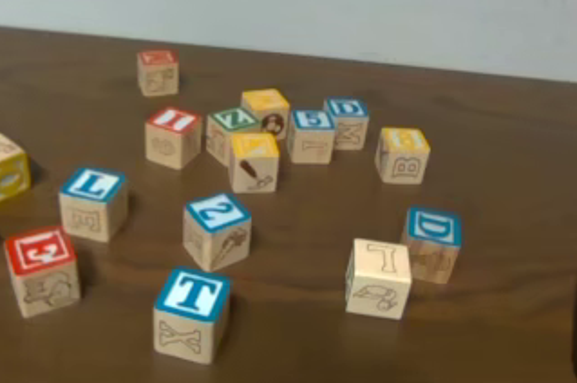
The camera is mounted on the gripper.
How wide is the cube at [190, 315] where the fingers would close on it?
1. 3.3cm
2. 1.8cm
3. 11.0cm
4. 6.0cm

1. 3.3cm

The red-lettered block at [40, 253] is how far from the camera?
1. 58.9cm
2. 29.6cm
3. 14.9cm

2. 29.6cm

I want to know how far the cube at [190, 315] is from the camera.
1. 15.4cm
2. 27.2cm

2. 27.2cm

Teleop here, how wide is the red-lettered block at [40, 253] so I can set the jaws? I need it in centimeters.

3.0cm

